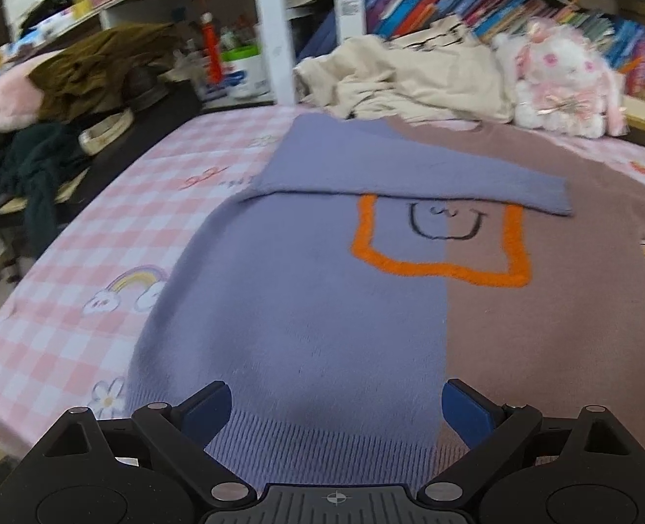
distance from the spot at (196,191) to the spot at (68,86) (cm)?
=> 36.1
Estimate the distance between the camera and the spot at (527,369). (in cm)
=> 17.6
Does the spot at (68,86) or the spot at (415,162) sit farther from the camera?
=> spot at (68,86)
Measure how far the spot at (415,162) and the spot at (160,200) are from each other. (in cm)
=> 28.4
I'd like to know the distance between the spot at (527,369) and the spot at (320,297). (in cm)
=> 13.6
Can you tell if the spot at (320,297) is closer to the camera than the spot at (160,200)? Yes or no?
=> yes
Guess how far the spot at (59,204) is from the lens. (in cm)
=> 44.0
